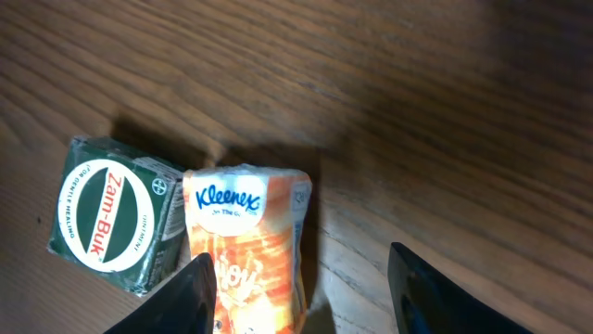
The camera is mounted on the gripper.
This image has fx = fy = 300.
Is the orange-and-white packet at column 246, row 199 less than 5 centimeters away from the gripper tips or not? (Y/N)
Y
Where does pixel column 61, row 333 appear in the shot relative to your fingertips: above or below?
In the shot, pixel column 61, row 333 is below the fingertips.
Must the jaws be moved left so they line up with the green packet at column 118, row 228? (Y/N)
Y
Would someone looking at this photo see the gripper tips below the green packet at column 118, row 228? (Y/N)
Y.
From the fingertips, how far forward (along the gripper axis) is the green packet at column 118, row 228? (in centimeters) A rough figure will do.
5 centimeters in the pointing direction.
